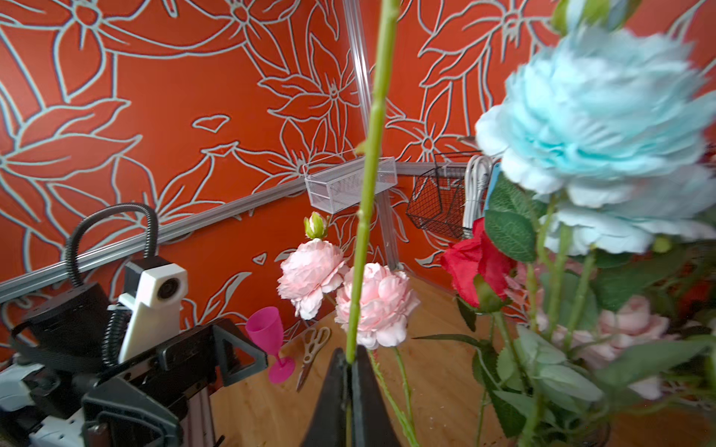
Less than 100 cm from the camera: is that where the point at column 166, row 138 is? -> Yes.
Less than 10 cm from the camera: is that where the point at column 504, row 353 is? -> No.
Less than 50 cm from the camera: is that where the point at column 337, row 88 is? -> No.
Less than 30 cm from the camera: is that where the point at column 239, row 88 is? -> No.
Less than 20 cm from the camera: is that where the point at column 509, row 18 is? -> No.
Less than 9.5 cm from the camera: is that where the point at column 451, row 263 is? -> No.
